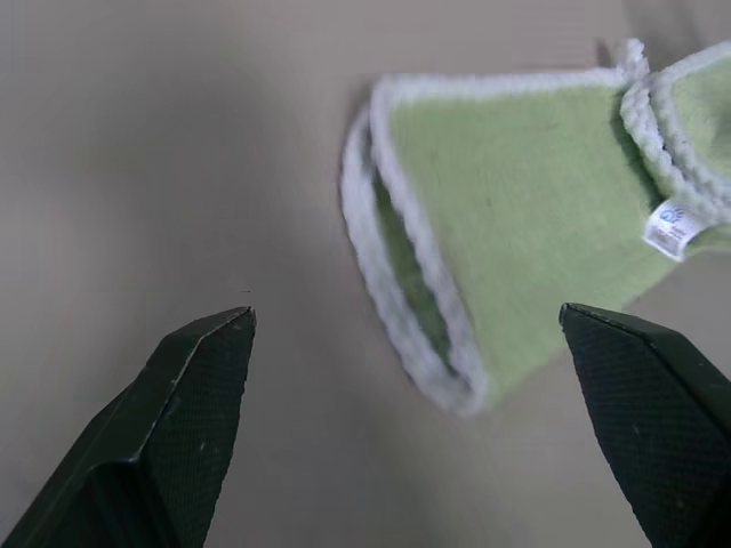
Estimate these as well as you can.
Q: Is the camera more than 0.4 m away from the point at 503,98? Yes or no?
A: No
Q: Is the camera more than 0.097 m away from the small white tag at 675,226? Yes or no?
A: Yes
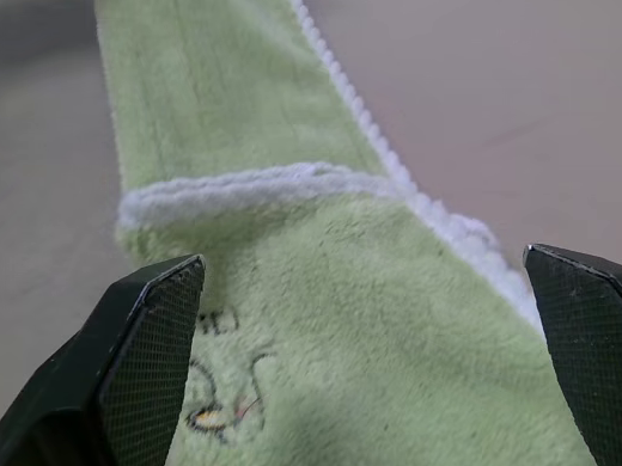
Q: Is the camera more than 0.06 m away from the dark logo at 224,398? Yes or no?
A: Yes
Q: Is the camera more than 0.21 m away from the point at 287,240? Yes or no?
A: No
